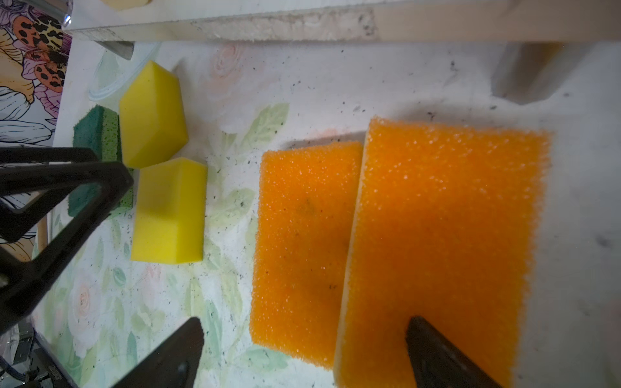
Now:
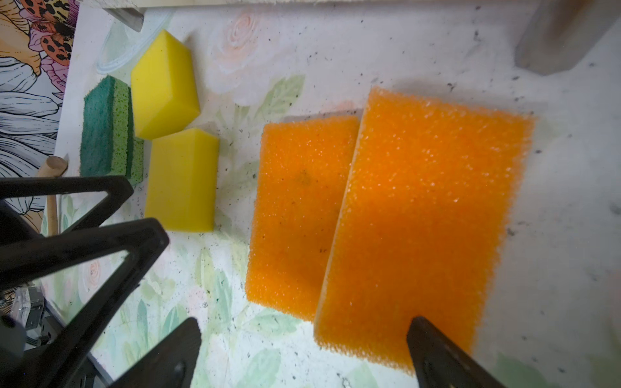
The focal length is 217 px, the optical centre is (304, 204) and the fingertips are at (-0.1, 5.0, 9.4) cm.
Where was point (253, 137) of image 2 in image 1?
[240, 164]
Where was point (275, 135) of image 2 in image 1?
[275, 163]
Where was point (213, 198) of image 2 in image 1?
[202, 226]
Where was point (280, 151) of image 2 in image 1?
[280, 180]
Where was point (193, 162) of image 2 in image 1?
[181, 191]
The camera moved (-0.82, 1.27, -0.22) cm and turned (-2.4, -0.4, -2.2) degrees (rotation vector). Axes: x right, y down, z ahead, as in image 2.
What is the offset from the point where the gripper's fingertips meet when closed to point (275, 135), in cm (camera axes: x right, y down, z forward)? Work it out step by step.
In image 1: (275, 163)
Lens distortion: small
Corrected for the turn = (275, 163) rotated by (2.4, 0.4, 2.2) degrees = (278, 152)
Shift in y = 152 - 135 = 17 px
Pixels from centre = 152 - 204 = -52 px
Depth = (focal length * move down - pixels from centre * move ahead) / shift = (217 * 1.27 - (-52) * (-0.22)) / 17 = (275.59 - 11.44) / 17 = 264.15 / 17 = 15.5 cm
Right of the camera ~ -2.1 cm
Down from the camera ~ -4.7 cm
From the fingertips = (right, down, depth) - fingertips = (-2.1, -4.7, 15.5) - (-0.1, 5.0, 9.4) = (-2.0, -9.7, 6.1) cm
If I closed now, would that point be between the fingertips? no
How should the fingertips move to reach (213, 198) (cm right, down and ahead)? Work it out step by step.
In image 1: (202, 226)
Lens distortion: small, but non-square pixels can throw off triangulation
Estimated depth ~ 20.4 cm
Right of the camera = (x - centre x) * depth / focal length = (213 - 304) * 20.4 / 217 = -8.6 cm
Down from the camera = (y - centre y) * depth / focal length = (198 - 204) * 20.4 / 217 = -0.6 cm
From the fingertips = (right, down, depth) - fingertips = (-8.6, -0.6, 20.4) - (-0.1, 5.0, 9.4) = (-8.5, -5.6, 11.0) cm
If I closed now, would that point be between the fingertips? no
